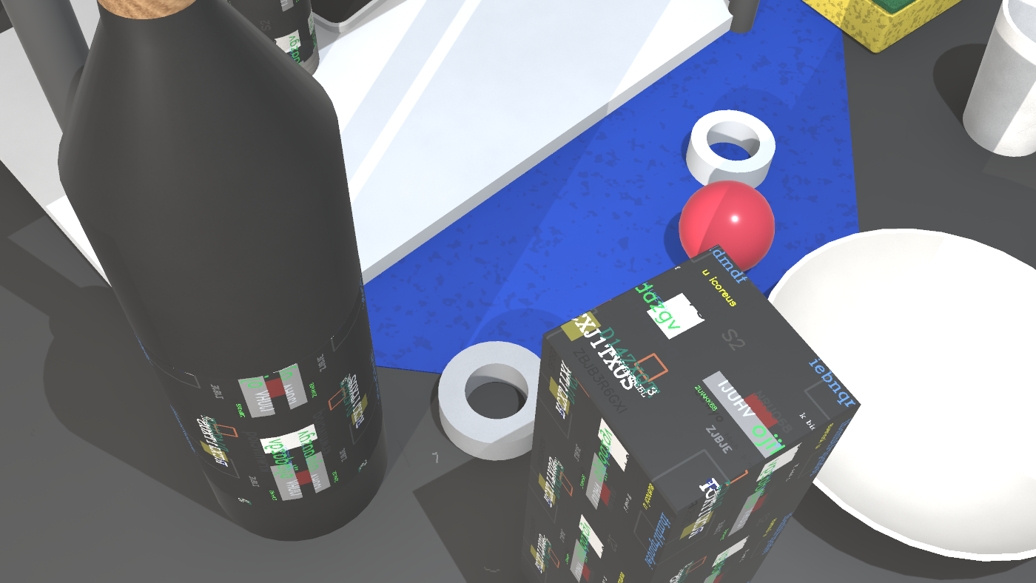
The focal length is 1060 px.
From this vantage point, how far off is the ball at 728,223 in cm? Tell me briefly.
It's about 56.3 cm away.
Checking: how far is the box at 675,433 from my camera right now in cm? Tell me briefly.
Roughly 31.2 cm from the viewpoint.
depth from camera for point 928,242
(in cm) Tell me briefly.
Maybe 57.2 cm.
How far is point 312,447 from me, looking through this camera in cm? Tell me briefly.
Point 312,447 sits about 43.7 cm away.
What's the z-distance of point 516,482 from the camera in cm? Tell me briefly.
Estimated at 52.8 cm.
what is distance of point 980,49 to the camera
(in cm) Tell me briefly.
Point 980,49 sits about 71.8 cm away.
